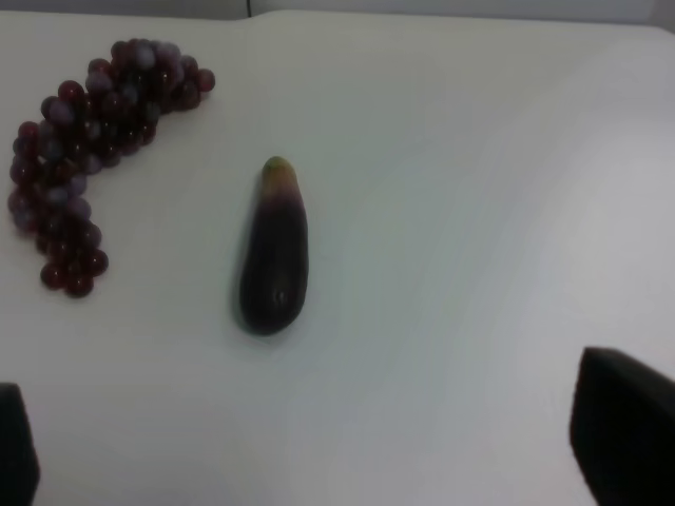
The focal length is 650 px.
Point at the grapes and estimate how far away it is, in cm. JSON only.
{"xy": [90, 148], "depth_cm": 47.9}
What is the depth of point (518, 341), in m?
0.429
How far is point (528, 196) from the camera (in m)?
0.503
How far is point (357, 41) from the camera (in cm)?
61.0
